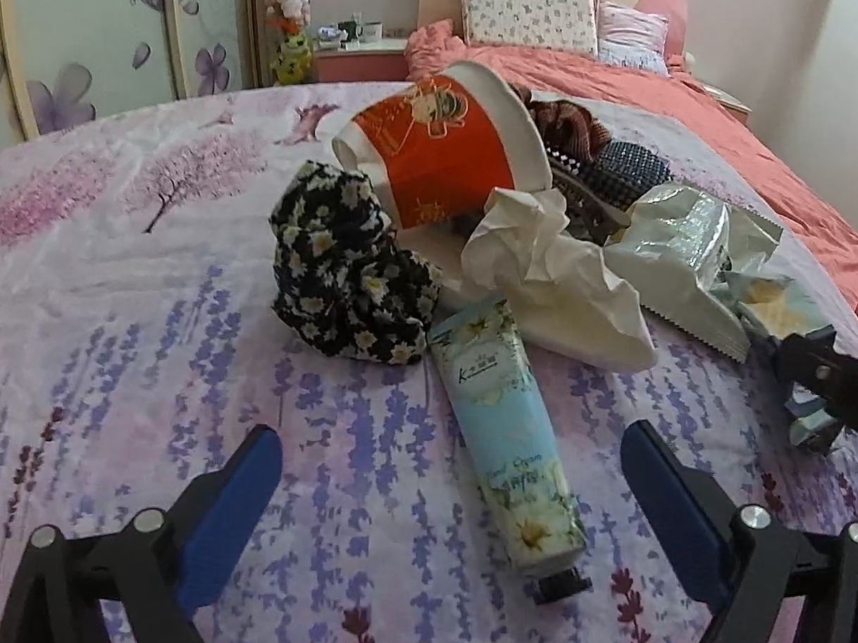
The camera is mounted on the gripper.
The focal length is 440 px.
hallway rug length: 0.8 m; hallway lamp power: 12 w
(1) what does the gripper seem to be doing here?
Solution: it seems to be reaching for the hand cream tube, maybe to tidy up the clutter.
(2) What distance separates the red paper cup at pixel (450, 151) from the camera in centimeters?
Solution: 17.9 cm.
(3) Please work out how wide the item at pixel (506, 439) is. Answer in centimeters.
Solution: 2.8 cm.
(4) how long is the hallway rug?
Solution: 0.8 m
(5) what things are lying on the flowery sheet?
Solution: hand cream, paper cup, scrunchie, crumpled tissue, wrappers, dark fabric items
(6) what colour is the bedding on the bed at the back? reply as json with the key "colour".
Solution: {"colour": "coral pink"}
